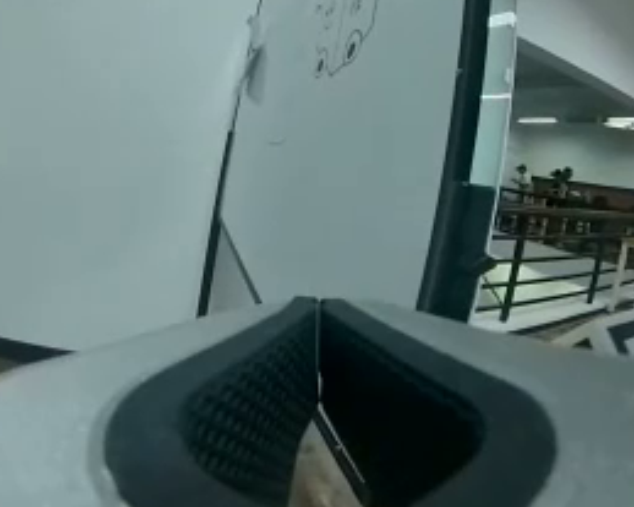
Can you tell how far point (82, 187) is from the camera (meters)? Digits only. 1.312
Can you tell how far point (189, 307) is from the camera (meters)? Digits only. 1.627
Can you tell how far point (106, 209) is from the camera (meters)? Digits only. 1.373
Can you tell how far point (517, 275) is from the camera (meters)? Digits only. 2.832
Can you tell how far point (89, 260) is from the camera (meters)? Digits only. 1.420
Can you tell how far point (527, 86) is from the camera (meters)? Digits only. 2.680
